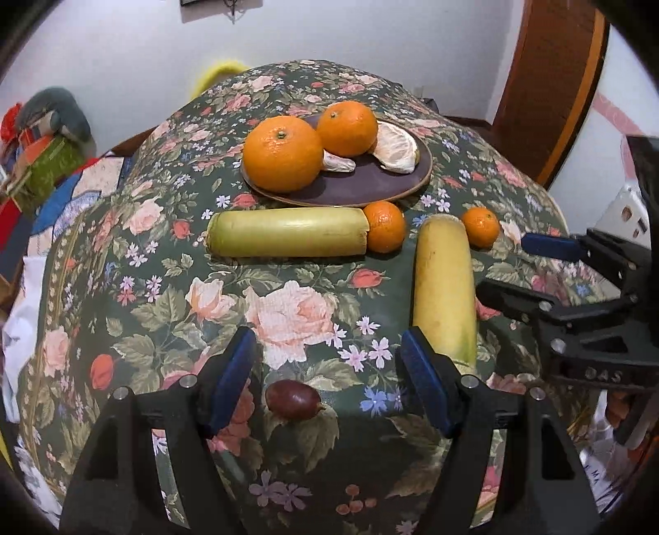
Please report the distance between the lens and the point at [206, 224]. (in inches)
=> 7.5 in
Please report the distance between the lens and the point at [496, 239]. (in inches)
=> 6.8 in
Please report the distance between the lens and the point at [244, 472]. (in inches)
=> 3.4 in
